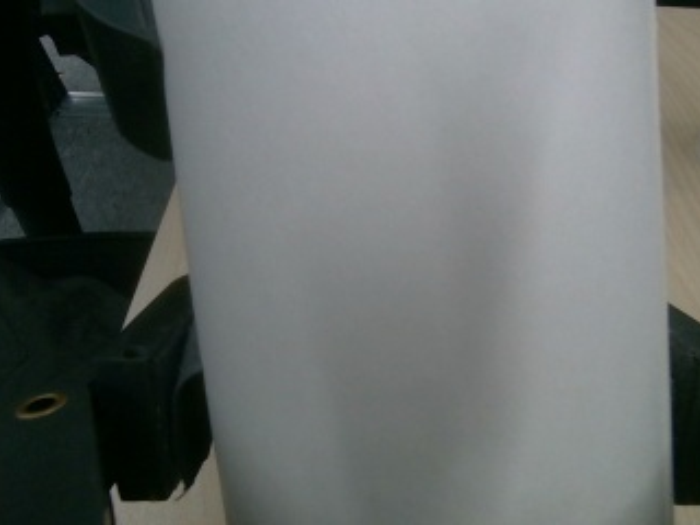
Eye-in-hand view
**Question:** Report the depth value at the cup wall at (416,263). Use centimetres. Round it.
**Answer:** Its depth is about 5 centimetres.

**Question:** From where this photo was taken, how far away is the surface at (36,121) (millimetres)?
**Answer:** I'd say 377 millimetres.

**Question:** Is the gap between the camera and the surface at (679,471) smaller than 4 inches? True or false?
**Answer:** True

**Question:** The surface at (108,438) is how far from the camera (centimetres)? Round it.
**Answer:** I'd say 7 centimetres.

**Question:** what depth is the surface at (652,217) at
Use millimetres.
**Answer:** Approximately 61 millimetres.

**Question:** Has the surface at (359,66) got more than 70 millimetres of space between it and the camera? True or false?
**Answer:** False

